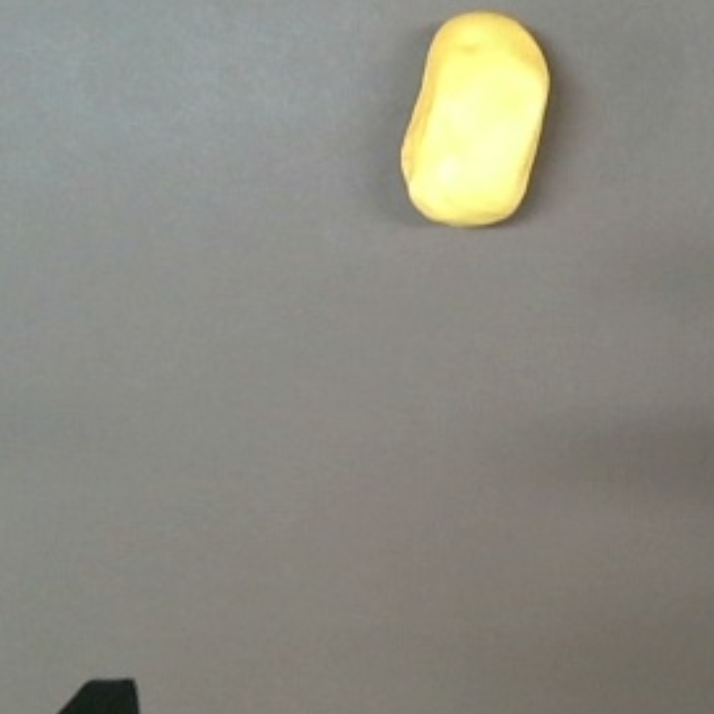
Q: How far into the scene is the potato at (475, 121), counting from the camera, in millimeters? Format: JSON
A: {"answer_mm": 419}
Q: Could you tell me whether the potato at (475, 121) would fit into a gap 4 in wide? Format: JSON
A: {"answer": true}
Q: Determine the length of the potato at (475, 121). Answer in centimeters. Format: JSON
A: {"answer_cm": 9.2}
